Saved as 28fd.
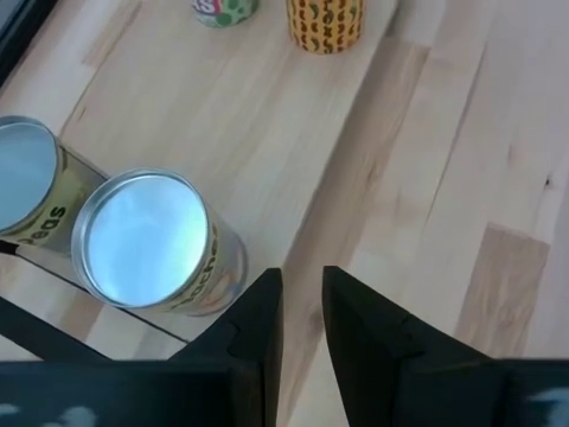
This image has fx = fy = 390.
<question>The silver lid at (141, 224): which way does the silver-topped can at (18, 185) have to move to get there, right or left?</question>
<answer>Right</answer>
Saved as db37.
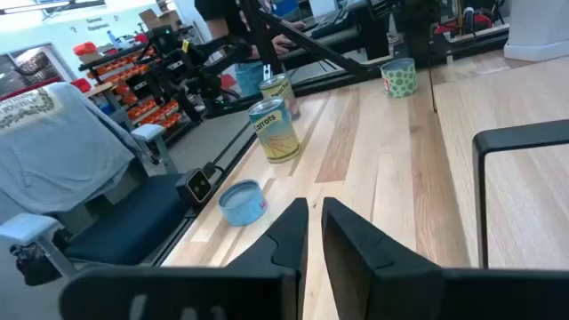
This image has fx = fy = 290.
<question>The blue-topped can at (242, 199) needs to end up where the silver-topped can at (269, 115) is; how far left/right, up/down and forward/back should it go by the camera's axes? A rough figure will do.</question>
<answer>1 inch to the right, 5 inches up and 2 inches forward</answer>
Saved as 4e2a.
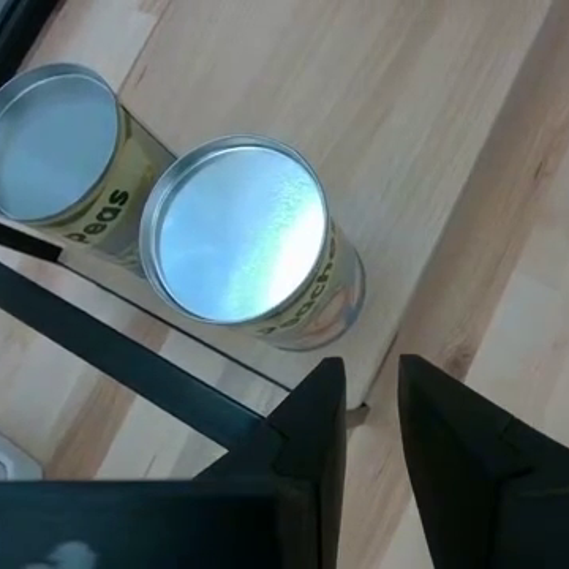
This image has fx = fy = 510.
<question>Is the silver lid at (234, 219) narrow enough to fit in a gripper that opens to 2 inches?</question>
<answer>No</answer>
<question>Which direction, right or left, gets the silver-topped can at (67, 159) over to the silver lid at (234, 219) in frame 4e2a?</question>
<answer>Right</answer>
